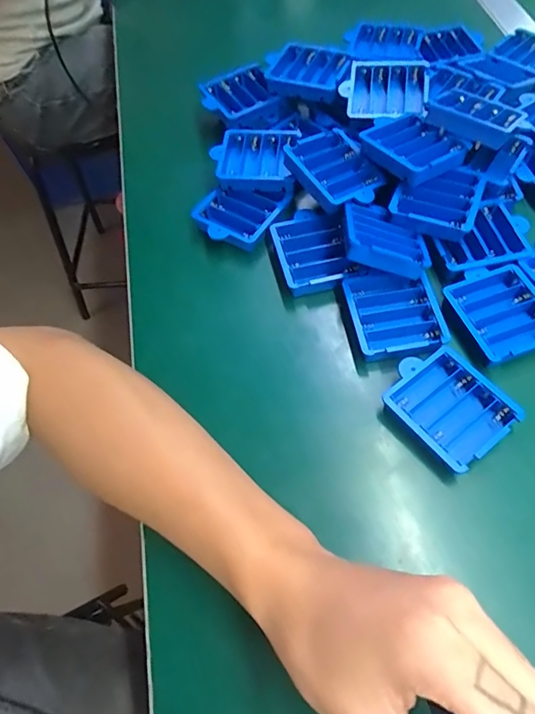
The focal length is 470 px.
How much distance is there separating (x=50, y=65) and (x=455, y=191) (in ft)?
2.27

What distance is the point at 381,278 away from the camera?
362mm

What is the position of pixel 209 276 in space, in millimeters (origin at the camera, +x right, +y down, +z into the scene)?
(-46, -63, 380)

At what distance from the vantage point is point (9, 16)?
2.210 ft

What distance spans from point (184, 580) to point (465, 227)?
307 mm

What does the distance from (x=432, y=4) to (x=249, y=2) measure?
28.2 cm

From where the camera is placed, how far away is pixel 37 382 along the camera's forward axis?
281mm

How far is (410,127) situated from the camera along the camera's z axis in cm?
39.1

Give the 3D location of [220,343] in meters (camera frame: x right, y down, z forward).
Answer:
(-0.034, -0.009, 0.347)

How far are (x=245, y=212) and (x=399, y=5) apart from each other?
1.071ft

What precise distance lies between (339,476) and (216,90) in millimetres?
372

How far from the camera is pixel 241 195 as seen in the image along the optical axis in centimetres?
40.8

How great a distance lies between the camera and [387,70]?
1.385 feet

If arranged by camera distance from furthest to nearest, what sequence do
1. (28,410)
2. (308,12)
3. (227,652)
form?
(308,12) > (28,410) > (227,652)

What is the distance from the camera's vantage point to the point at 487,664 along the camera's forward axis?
0.16m

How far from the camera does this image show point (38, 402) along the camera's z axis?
0.28m

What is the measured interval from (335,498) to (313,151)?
27.5 cm

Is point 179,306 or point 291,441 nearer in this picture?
point 291,441

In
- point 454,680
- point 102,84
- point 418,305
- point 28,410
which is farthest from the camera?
point 102,84

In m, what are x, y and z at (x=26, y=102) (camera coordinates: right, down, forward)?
(-0.396, -0.417, 0.799)

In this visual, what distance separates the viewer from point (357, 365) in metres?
0.35

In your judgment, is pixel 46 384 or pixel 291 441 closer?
pixel 46 384

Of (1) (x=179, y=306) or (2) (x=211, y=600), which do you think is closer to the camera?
(2) (x=211, y=600)
